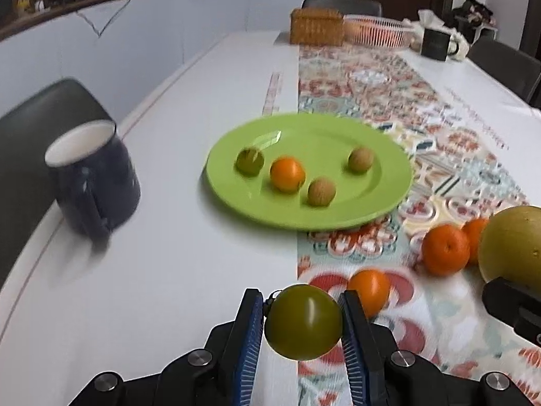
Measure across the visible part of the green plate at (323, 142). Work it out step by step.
Physical span ≈ 21.5 cm
Edges: (205, 172), (412, 172)
Apparent span = 412 - 205 = 207 px
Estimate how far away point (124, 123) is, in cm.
45.8
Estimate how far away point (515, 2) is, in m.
1.35
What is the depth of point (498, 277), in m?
0.12
